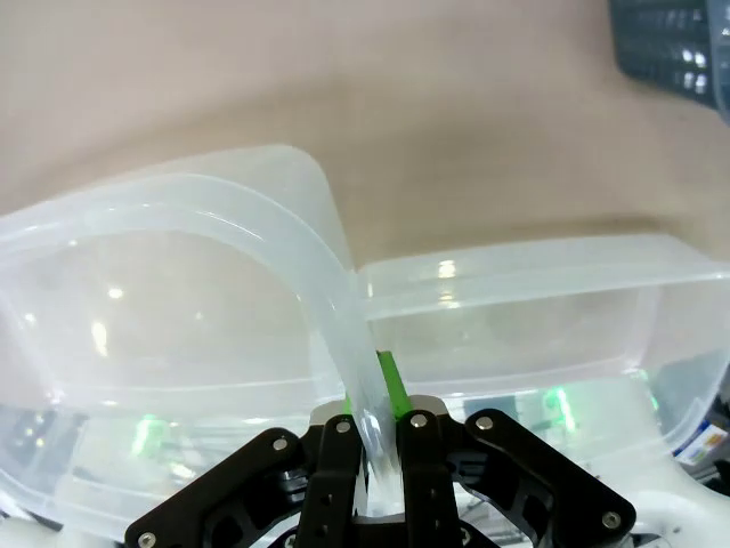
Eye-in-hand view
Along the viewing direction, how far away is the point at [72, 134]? 28.4 cm
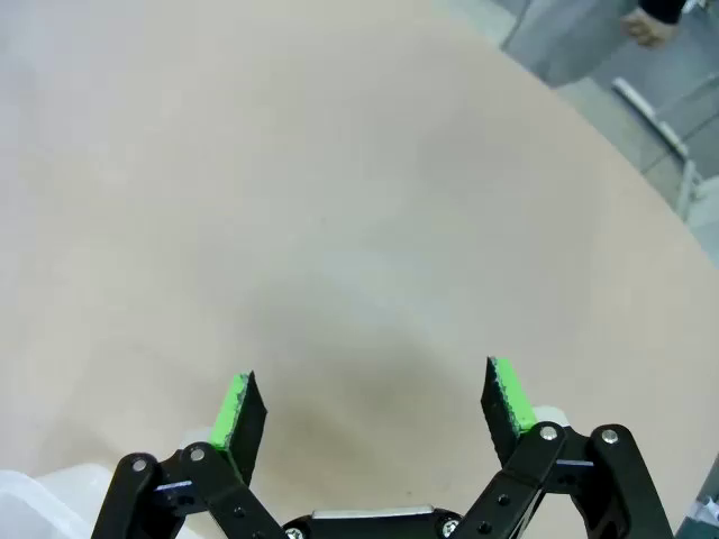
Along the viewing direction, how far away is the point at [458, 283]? 26.4 cm
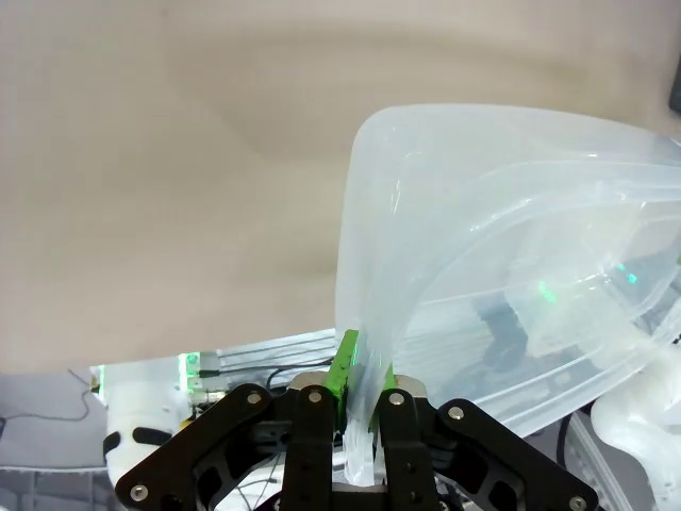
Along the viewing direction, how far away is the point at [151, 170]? 25.9 cm
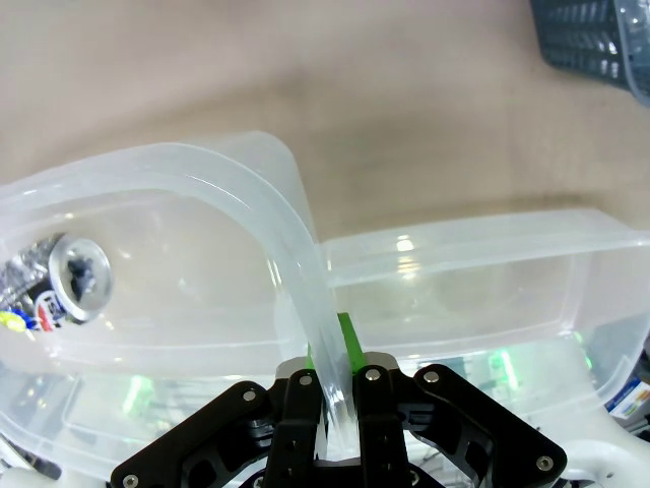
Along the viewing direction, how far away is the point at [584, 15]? 15.7 cm
